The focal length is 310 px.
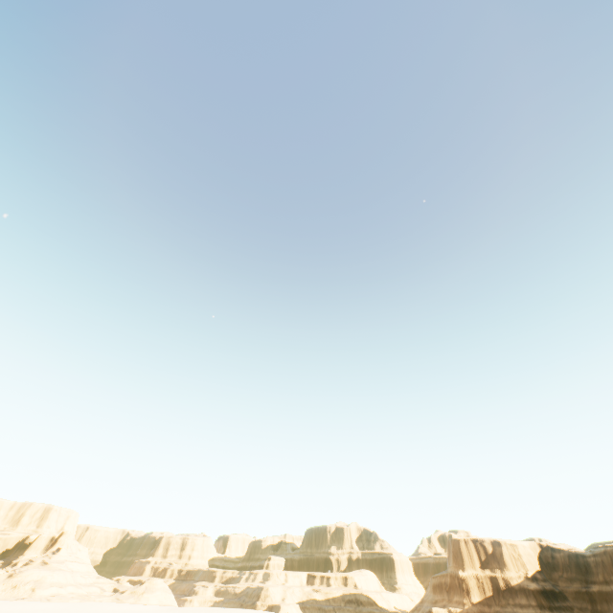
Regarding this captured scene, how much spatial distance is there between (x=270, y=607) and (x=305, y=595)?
375 inches

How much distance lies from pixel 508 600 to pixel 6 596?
104 meters

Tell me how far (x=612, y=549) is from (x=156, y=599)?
10100 centimetres

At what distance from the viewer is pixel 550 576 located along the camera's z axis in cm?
6450

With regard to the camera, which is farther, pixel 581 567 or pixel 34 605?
pixel 581 567

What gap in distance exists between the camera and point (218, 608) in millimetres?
68938

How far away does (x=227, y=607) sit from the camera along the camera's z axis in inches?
2943

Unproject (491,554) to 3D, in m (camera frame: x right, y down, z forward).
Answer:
(40.36, 53.92, 66.75)

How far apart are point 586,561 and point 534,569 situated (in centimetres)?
999

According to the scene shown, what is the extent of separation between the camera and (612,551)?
60.4 metres

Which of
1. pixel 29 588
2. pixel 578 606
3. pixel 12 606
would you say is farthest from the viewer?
pixel 29 588

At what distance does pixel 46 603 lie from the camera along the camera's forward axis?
5950cm

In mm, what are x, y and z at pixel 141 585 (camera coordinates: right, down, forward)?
(-41609, 70313, 77188)

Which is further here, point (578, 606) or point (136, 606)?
point (136, 606)

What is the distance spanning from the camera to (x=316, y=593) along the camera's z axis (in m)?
75.8

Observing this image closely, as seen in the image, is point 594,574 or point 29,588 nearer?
point 594,574

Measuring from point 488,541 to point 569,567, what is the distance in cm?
1507

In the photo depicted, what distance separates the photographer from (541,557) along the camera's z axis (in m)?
67.2

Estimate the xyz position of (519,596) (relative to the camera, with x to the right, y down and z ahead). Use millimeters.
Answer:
(41740, 56748, 60031)

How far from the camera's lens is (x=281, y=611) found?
67688mm

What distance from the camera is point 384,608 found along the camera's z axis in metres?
74.1

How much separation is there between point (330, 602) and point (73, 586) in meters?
62.0

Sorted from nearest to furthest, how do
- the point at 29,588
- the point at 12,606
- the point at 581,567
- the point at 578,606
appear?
1. the point at 12,606
2. the point at 578,606
3. the point at 581,567
4. the point at 29,588
